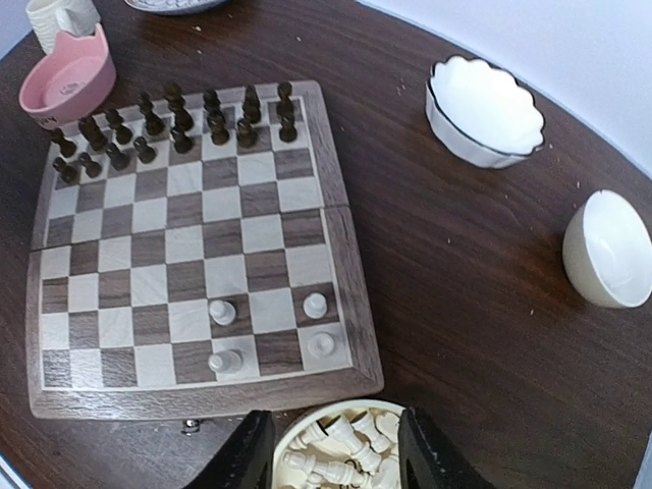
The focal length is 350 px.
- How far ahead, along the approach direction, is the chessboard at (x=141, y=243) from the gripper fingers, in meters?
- Roughly 0.159 meters
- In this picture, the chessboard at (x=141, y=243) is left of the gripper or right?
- Left
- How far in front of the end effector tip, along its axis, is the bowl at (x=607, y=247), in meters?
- Roughly 0.203 meters
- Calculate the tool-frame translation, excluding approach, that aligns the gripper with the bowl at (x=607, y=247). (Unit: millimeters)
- Right 297 millimeters, then down 35 millimeters
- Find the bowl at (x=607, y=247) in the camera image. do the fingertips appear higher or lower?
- Lower
